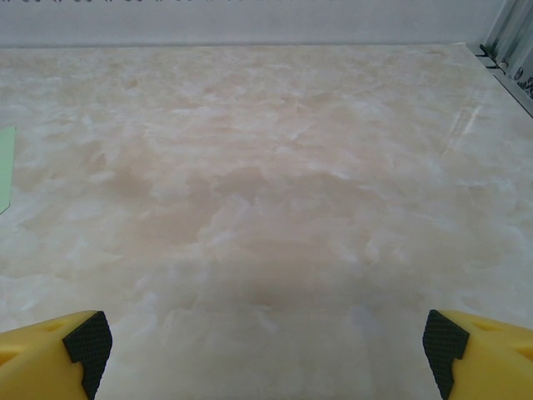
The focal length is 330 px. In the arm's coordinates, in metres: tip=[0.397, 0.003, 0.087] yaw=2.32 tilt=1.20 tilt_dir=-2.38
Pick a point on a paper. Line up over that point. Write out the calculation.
Paper: at (8, 132)
Spot straight below the gripper: (271, 393)
Error right in the picture ~ -0.221 m
Error up in the picture ~ 0.194 m
Picture right, in the arm's axes = (cos(yaw), sin(yaw)) = (cos(2.32), sin(2.32)) = (-0.681, 0.732)
Picture up, in the arm's axes = (-sin(yaw), cos(yaw)) = (-0.732, -0.681)
Move = error right * picture right + error up * picture up = -0.221 * (-0.681, 0.732) + 0.194 * (-0.732, -0.681) = (0.008, -0.294) m
New position = tip + move = (0.397, 0.003) + (0.008, -0.294) = (0.405, -0.291) m
Length of the move = sqrt(0.008**2 + (-0.294)**2) = 0.294 m
Lined up to begin with (within 0.02 m)? 0.294 >= 0.02, so no
